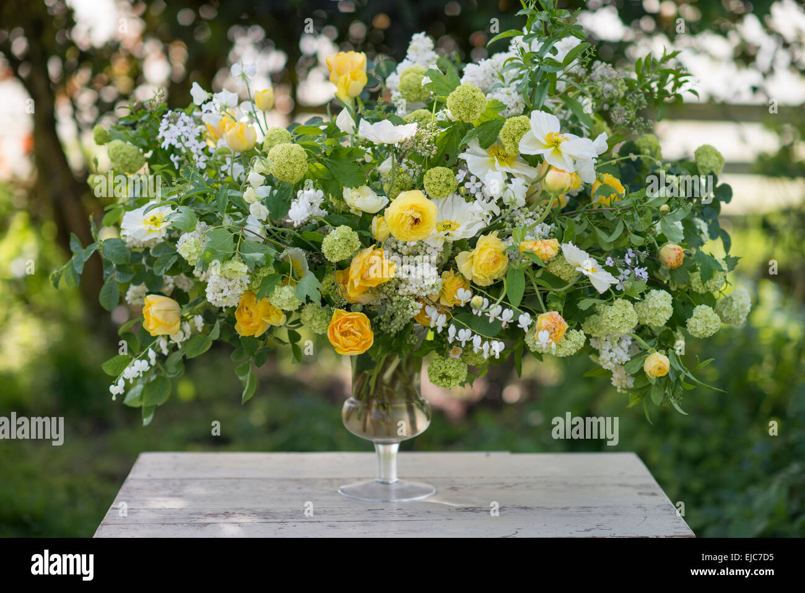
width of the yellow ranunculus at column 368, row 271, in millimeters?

Around 59 mm.

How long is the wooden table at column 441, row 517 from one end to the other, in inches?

Around 29 in.

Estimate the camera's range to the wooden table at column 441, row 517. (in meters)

Around 1.52 m.

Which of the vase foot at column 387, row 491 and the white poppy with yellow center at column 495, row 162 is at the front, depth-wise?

The white poppy with yellow center.

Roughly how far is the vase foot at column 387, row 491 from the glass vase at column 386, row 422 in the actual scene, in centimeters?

Around 11 cm.

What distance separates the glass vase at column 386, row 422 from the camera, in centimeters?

Around 156 cm.

